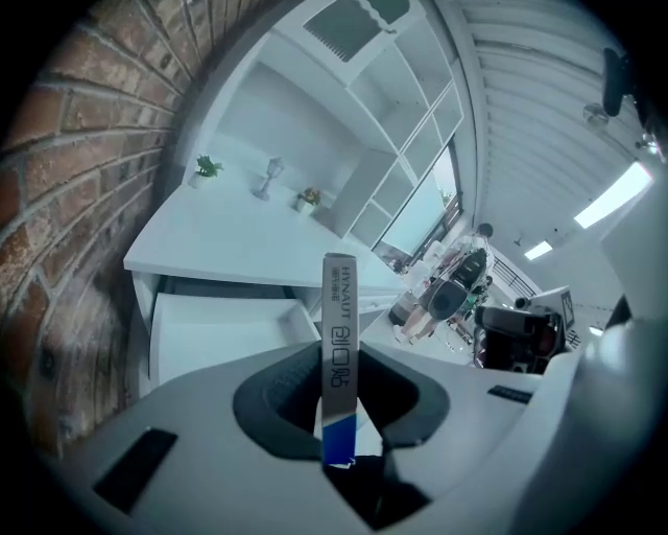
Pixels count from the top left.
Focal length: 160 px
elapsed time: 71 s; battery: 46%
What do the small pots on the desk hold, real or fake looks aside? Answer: They hold small plants.
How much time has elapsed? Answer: The elapsed time is 71 s.
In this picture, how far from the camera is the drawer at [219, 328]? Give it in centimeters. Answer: Depth: 30.9 cm.
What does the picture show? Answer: A gripper holds a slim box upright in front of a white desk with an open drawer and shelves, in a room with a brick wall.
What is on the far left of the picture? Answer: It is a brick wall.
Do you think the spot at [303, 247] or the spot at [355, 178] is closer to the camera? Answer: That would be the spot at [303, 247].
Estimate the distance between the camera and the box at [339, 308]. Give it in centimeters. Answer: I'd say 9.6 cm.
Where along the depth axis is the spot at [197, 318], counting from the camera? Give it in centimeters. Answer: It's 27.2 cm away.
